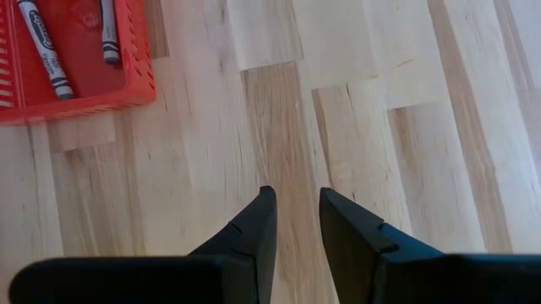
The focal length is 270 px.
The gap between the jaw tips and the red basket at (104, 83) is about 156 mm.
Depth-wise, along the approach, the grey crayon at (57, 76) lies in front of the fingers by 80 mm.
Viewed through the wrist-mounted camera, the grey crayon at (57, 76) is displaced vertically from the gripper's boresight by 41 mm up.
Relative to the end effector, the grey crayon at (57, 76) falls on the left.
